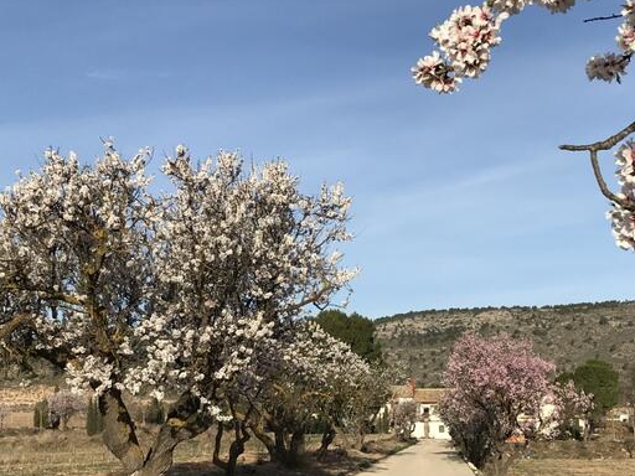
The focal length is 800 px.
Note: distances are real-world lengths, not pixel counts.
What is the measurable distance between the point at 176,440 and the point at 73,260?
3.96 metres

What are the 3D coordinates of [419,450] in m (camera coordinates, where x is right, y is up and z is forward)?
(7.95, -16.55, 61.39)

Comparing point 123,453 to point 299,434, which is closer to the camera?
point 123,453

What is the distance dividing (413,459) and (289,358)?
1269 inches

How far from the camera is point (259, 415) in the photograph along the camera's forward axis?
2686cm

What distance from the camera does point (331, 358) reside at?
2829 centimetres

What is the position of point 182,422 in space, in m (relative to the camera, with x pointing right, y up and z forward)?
(-2.58, -3.54, 15.39)

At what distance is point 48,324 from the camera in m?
14.9

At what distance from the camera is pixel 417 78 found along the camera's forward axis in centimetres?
460

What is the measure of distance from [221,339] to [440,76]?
11163 millimetres

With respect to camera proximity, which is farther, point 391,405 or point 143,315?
point 391,405

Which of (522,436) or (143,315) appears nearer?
(143,315)

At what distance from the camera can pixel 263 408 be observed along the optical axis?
26436 mm

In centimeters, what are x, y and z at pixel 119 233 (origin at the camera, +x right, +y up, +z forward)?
(-367, 7, 1518)

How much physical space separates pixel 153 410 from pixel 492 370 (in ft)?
111

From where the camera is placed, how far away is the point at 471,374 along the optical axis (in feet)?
93.4

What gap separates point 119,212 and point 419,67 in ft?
36.9

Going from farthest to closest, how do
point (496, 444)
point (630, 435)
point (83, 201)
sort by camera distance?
point (630, 435), point (496, 444), point (83, 201)

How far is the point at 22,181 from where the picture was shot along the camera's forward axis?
15.6 meters

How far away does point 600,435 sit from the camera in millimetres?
68004

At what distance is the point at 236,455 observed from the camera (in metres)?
23.1

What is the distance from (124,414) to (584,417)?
5088cm

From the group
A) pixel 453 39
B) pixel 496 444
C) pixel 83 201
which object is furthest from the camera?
pixel 496 444
